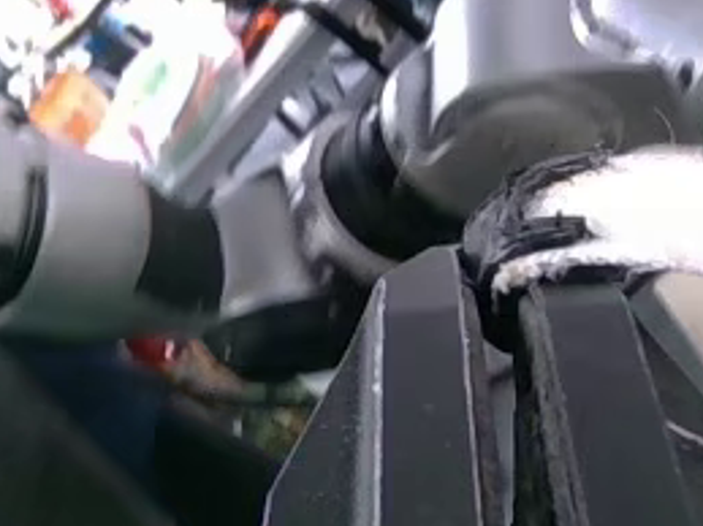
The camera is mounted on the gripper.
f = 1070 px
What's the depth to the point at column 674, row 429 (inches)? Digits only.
2.7
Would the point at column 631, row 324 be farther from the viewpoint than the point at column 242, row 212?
no
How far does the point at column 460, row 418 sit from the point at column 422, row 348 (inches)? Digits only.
0.3
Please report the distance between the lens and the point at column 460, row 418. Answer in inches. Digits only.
2.7
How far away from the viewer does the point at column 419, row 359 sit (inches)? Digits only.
2.9
